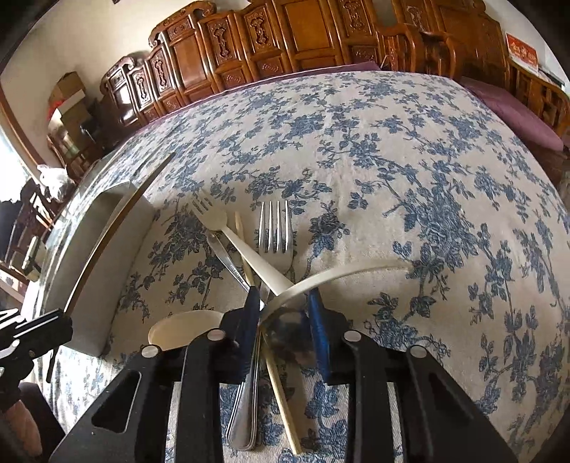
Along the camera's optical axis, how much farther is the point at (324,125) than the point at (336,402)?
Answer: 15.7 cm
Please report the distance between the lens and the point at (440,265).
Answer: 12.1 cm
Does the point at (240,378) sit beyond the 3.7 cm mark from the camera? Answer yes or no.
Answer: yes
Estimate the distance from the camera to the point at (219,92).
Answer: 102.6 cm
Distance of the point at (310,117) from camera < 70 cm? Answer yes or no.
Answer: yes
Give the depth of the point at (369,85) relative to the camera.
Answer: 31.5 cm
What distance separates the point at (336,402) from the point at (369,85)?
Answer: 46.0 cm
